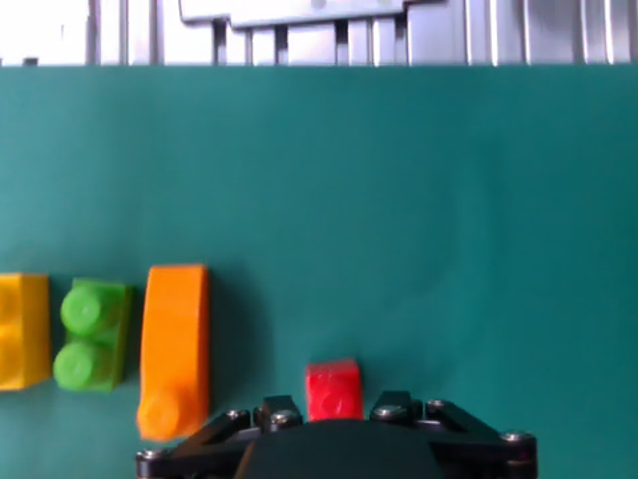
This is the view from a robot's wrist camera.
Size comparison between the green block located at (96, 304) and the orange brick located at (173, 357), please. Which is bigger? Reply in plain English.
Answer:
Larger one: the orange brick.
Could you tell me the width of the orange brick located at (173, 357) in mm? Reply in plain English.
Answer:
I'd say 38 mm.
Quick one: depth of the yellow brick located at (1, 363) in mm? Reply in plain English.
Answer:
Roughly 324 mm.
